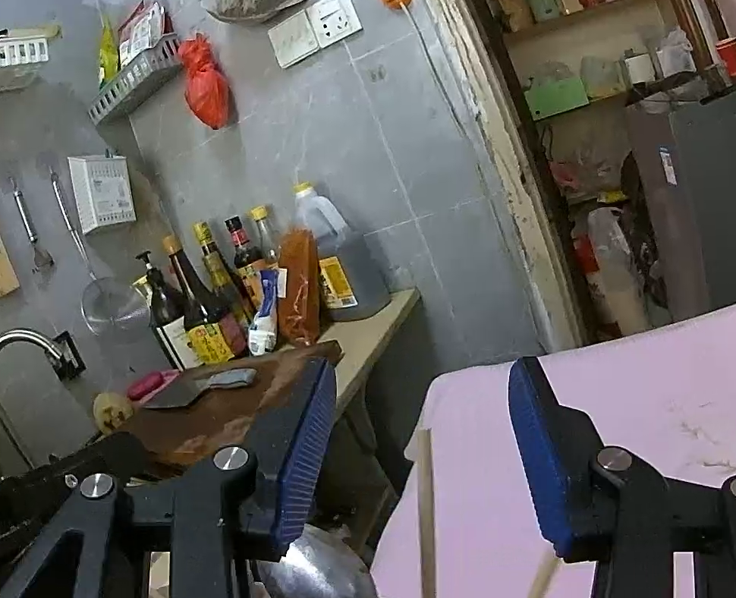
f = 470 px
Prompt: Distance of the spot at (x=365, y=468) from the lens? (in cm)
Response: 92.0 centimetres

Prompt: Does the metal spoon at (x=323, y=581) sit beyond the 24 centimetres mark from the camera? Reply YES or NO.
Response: NO

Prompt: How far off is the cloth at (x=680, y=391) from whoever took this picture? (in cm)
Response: 31.8 centimetres

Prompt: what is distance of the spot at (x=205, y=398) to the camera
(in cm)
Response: 67.6 centimetres

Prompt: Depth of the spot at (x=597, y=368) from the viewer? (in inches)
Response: 15.7 inches

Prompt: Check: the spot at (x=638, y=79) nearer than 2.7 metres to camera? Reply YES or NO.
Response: YES

